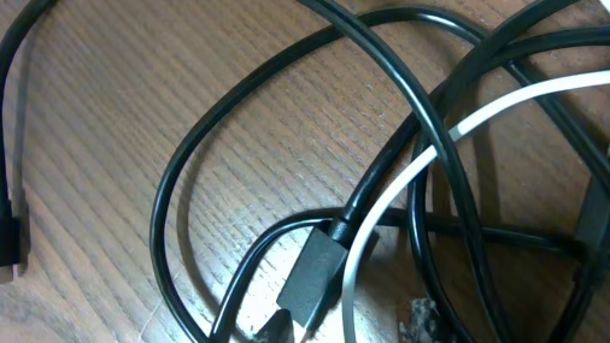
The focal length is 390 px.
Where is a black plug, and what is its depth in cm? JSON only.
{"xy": [1, 223], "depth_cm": 14.3}
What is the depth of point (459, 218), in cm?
10.0
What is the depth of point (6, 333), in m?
0.154
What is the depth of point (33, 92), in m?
0.146
